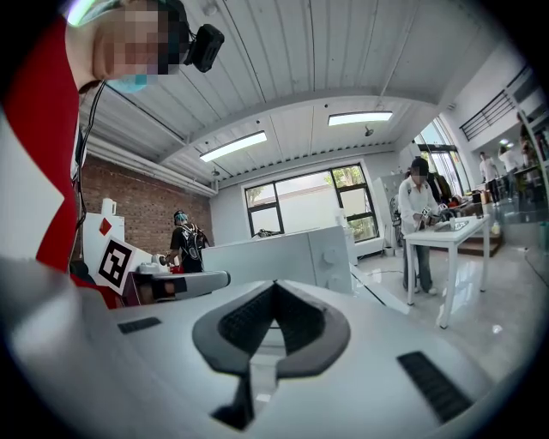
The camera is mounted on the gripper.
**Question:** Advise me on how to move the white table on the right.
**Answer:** Clear off anything resting on it first, then lift it from both ends rather than dragging it.

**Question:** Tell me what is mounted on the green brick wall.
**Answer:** The brick wall is brown, not green.

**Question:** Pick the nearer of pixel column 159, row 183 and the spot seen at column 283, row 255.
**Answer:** The spot seen at column 283, row 255.

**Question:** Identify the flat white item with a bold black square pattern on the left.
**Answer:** It is a printed marker, like the fiducial tags used for visual tracking.

